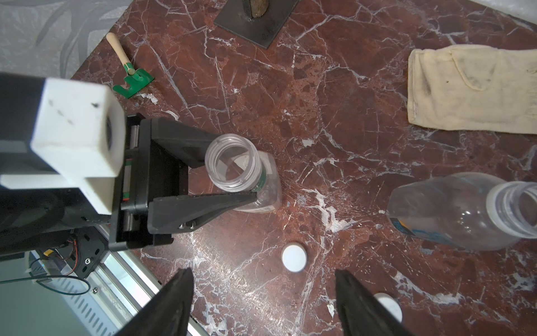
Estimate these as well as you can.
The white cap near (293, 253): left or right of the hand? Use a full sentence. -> To bring the tool in line with the white cap near (293, 253), nudge it right.
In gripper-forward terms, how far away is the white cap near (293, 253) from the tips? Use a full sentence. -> Looking down the gripper's axis, the fingertips are behind the white cap near (293, 253) by 149mm.
